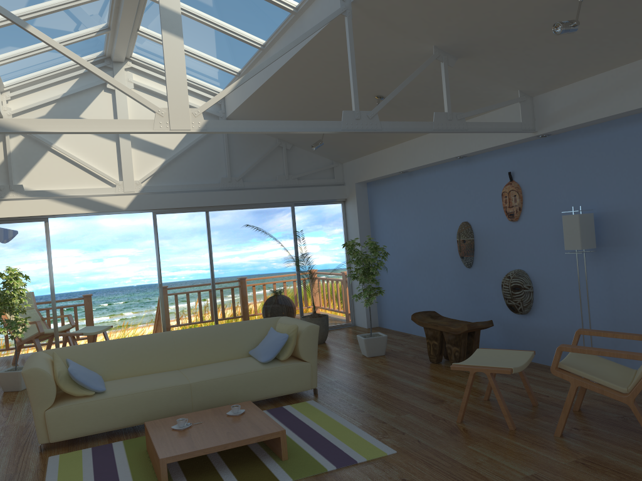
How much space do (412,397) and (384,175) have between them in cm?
358

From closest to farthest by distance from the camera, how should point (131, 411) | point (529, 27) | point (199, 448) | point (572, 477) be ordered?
point (572, 477) < point (199, 448) < point (529, 27) < point (131, 411)

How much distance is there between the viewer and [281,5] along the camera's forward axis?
517 cm

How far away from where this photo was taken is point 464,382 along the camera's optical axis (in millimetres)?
5101

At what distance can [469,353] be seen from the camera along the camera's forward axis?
18.4 feet

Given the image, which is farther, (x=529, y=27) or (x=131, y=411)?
(x=131, y=411)

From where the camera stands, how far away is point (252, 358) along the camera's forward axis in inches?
205

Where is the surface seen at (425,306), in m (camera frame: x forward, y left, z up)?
(7.28, -1.37, -0.87)

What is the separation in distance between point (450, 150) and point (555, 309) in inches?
81.3

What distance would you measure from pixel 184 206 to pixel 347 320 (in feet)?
10.1

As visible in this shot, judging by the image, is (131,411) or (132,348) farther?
(132,348)

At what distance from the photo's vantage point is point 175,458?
3.34 metres

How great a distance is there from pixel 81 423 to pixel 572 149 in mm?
4690

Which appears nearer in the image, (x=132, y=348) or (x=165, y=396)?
(x=165, y=396)

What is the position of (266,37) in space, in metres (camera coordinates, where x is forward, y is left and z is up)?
(5.94, 0.58, 2.17)

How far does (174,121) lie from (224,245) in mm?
4269

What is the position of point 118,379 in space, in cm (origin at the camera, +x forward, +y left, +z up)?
(495, 180, -124)

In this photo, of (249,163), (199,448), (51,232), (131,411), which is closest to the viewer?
(199,448)

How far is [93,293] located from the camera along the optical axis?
1331 centimetres

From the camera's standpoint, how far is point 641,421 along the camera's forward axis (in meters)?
3.36

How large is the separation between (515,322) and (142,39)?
546 cm

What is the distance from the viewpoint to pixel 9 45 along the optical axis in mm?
5720

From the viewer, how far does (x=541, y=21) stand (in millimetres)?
3969
